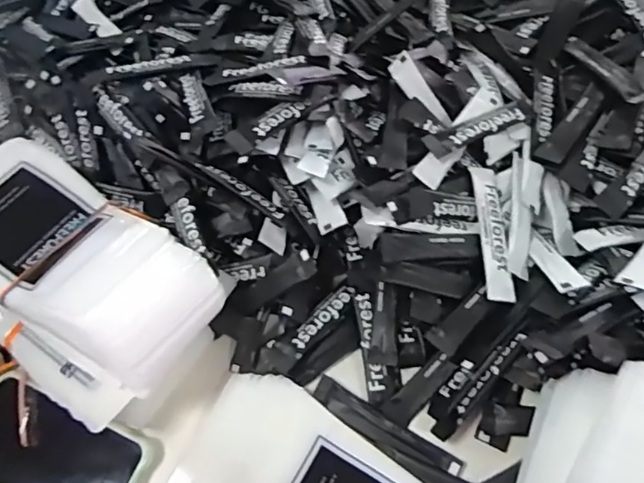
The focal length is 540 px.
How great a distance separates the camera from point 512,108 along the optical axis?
19.47 inches

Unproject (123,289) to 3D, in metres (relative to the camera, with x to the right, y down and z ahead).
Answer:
(-0.144, 0.034, 0.388)

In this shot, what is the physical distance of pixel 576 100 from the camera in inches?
20.06

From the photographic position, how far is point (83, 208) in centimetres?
45.5

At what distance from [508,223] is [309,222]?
0.564 ft

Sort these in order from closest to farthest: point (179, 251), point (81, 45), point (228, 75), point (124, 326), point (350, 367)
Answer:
point (124, 326), point (179, 251), point (350, 367), point (228, 75), point (81, 45)

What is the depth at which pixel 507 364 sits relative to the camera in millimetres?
423

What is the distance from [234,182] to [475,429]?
0.27 m

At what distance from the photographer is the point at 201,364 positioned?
1.516ft

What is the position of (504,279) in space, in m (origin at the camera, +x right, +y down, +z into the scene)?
(0.148, 0.030, 0.447)

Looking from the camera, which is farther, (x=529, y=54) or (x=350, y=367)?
(x=529, y=54)

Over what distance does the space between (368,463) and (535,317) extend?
16.9 centimetres

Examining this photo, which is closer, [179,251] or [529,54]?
[179,251]

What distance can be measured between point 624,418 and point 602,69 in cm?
32.6

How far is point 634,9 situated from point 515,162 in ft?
0.67

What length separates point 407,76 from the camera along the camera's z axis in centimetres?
48.4

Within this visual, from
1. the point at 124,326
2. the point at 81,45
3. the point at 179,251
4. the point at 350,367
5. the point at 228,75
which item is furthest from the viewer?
the point at 81,45

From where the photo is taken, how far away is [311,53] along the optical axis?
1.629 ft

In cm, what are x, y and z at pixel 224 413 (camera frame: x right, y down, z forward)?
(-7.8, 13.6, 43.5)

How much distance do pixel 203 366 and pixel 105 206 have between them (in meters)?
0.16

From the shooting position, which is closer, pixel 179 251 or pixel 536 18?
pixel 179 251

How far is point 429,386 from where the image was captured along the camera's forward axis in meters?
0.43

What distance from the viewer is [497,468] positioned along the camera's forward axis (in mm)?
412
